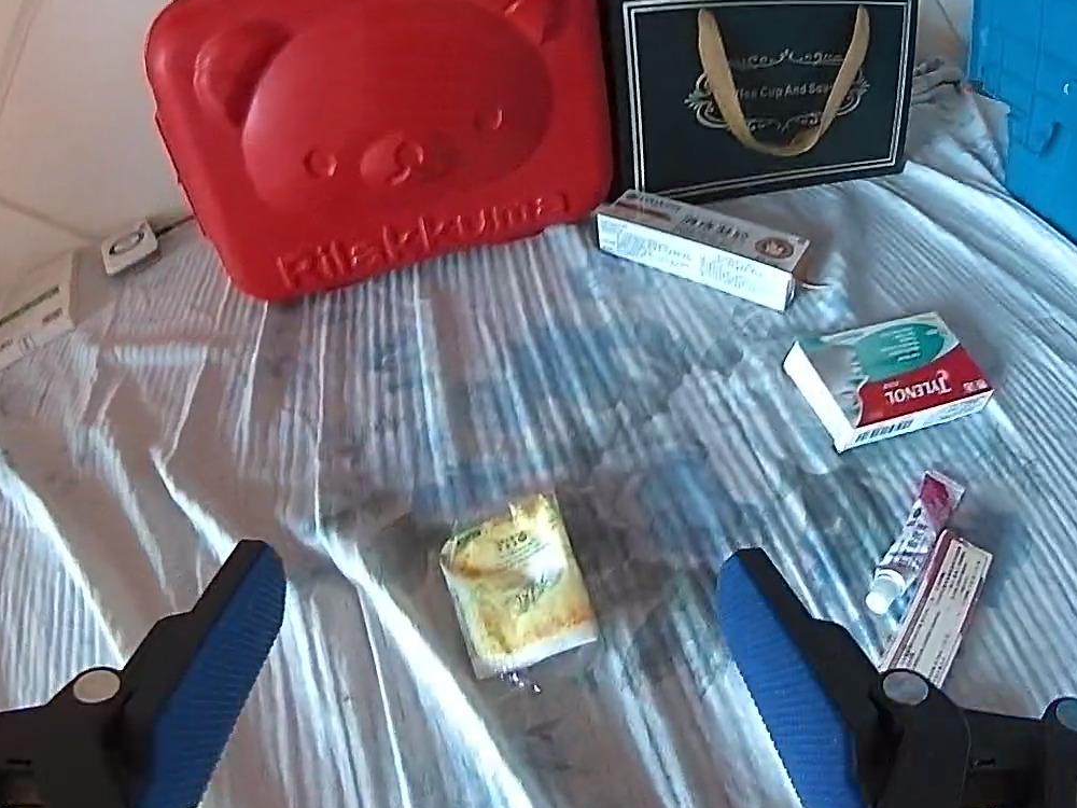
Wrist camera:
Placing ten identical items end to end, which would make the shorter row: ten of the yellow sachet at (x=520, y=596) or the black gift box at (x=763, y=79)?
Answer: The yellow sachet.
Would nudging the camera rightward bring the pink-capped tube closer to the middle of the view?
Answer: Yes.
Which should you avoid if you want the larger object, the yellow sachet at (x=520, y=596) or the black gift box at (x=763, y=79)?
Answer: The yellow sachet.
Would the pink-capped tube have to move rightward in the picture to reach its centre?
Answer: No.
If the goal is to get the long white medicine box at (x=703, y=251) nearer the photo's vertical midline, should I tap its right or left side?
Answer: Right.
